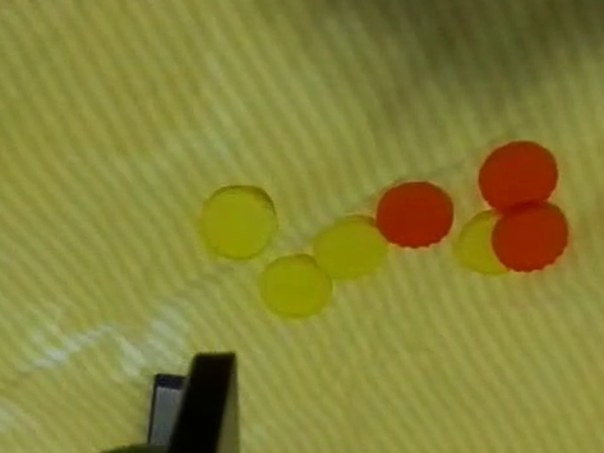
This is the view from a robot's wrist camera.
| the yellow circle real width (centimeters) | 3.4 |
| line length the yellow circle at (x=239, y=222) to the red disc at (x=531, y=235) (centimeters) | 12.3 |
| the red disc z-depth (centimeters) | 39.2 |
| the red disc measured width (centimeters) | 3.1 |
